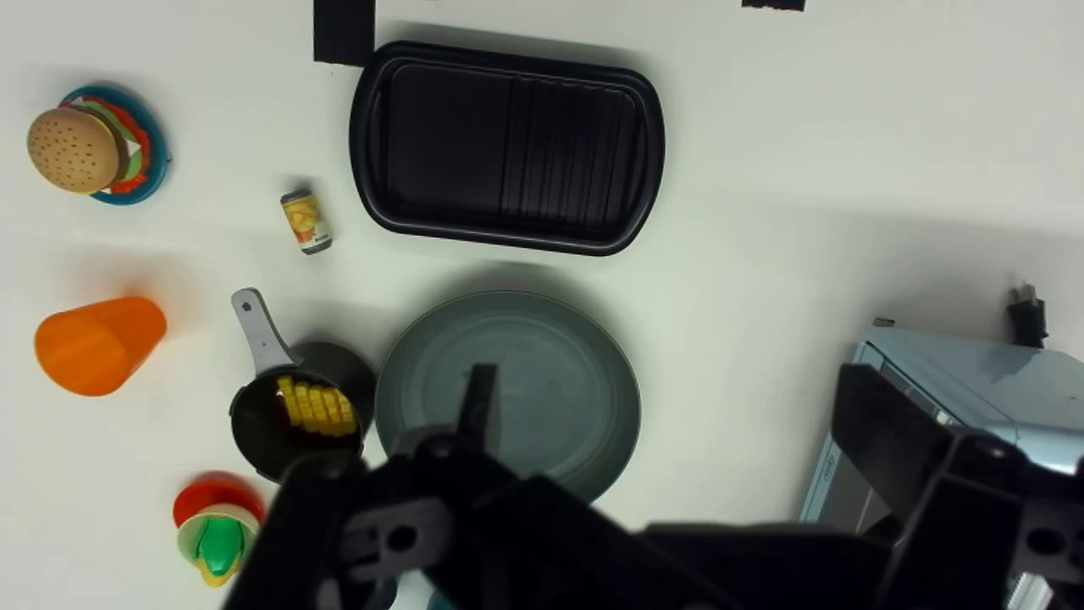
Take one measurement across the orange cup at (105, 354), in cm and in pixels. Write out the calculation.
Actual size ≈ 7.8 cm
Edges: (92, 304), (114, 389)
Size in the image = sqrt((114 - 92)^2 + (389 - 304)^2) = 88 px
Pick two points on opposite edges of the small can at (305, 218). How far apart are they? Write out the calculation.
Actual size ≈ 5.3 cm
Edges: (294, 191), (318, 250)
Size in the image = sqrt((318 - 294)^2 + (250 - 191)^2) = 64 px
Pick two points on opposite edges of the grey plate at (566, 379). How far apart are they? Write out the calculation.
Actual size ≈ 23.7 cm
Edges: (389, 356), (639, 417)
Size in the image = sqrt((639 - 389)^2 + (417 - 356)^2) = 257 px
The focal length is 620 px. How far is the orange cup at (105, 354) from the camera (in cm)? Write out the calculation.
Distance = focal length * actual size / size in the image = 620 * 7.8 / 88 = 55.0 cm
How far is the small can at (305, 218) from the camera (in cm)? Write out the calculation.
Distance = focal length * actual size / size in the image = 620 * 5.3 / 64 = 51.3 cm
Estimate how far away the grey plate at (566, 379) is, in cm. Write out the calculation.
Distance = focal length * actual size / size in the image = 620 * 23.7 / 257 = 57.2 cm
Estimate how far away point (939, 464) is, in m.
0.114
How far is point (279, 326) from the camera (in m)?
0.595
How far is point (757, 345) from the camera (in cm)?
58.8
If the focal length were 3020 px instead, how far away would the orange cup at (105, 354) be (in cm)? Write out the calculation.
Distance = focal length * actual size / size in the image = 3020 * 7.8 / 88 = 267.7 cm
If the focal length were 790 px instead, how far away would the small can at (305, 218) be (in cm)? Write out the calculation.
Distance = focal length * actual size / size in the image = 790 * 5.3 / 64 = 65.4 cm
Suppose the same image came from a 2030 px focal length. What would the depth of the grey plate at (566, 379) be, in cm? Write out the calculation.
Distance = focal length * actual size / size in the image = 2030 * 23.7 / 257 = 187.2 cm
